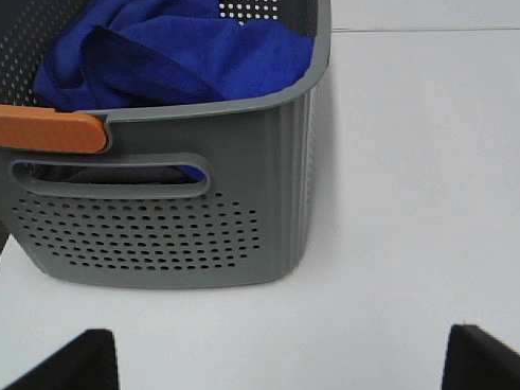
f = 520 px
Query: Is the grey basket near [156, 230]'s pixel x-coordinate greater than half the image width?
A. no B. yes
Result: A. no
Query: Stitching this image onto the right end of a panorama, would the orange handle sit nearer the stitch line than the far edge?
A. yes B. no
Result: A. yes
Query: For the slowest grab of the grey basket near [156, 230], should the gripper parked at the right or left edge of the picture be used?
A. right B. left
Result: A. right
